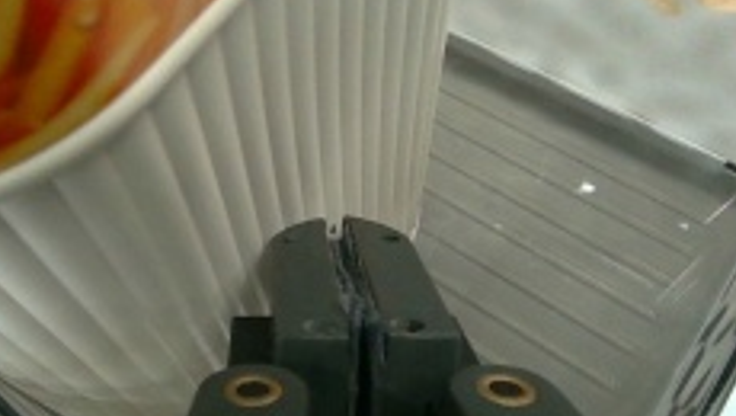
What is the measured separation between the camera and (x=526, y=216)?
184 millimetres

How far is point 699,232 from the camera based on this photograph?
0.598 feet

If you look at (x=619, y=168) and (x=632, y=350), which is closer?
(x=632, y=350)

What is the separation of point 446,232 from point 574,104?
0.054 metres

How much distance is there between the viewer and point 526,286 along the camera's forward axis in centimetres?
17.4

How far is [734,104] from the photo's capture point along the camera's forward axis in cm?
17.8

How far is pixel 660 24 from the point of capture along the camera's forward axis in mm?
173

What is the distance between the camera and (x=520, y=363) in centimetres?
16.4

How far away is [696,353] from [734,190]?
4.7 cm

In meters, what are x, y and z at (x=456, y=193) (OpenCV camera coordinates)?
(0.022, -0.004, 0.186)

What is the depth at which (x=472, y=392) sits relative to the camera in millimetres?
70

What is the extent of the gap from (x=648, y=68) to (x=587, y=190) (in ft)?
0.108

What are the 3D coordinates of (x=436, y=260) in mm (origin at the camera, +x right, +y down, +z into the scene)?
(16, 13, 176)

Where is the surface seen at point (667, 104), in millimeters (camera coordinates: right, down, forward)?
(75, -26, 189)

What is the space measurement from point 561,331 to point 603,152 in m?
0.053

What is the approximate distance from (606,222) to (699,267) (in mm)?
23

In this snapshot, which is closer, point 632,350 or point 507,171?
point 632,350

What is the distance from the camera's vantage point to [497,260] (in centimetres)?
17.7

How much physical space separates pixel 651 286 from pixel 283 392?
0.129 metres

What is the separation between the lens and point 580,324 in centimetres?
16.9
